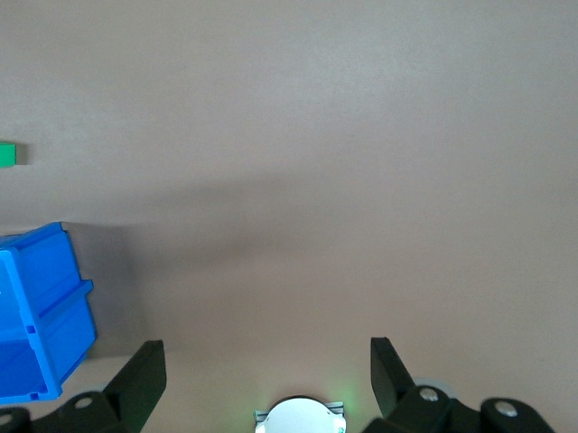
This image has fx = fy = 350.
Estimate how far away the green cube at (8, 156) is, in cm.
55.4
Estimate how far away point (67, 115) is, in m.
0.566
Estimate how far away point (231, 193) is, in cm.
59.7
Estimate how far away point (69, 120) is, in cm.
56.9
